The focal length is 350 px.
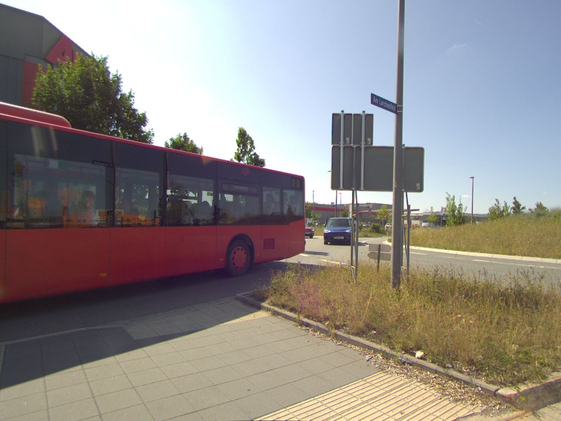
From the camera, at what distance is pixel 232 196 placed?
960 centimetres

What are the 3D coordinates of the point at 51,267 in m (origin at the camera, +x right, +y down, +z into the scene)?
(-3.47, 0.83, 5.15)

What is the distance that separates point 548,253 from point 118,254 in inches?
542

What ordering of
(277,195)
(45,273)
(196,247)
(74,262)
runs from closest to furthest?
(45,273) → (74,262) → (196,247) → (277,195)

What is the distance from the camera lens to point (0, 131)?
460 centimetres

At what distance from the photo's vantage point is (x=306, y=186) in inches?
454

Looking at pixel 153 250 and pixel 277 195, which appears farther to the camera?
pixel 277 195

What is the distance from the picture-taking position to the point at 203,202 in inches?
401

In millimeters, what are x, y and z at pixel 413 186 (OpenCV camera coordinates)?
(2735, -480, 7189)

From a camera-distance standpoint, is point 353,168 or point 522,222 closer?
point 353,168

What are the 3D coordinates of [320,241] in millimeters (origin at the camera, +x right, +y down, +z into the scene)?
(2456, 1827, 21557)

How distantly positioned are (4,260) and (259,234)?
18.8 ft

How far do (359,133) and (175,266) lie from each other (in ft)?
15.2

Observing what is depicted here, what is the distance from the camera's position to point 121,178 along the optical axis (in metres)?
8.48

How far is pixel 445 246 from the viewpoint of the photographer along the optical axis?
16.0 meters

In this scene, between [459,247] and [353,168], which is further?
[459,247]

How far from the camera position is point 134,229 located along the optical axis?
249 inches

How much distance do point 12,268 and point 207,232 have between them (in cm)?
368

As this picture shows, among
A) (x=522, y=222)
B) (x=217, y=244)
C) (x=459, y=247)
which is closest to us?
(x=217, y=244)

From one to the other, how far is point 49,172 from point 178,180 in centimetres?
343

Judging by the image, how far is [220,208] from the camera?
28.1ft

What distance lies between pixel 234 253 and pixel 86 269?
3.67 metres

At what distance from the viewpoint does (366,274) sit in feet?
23.4
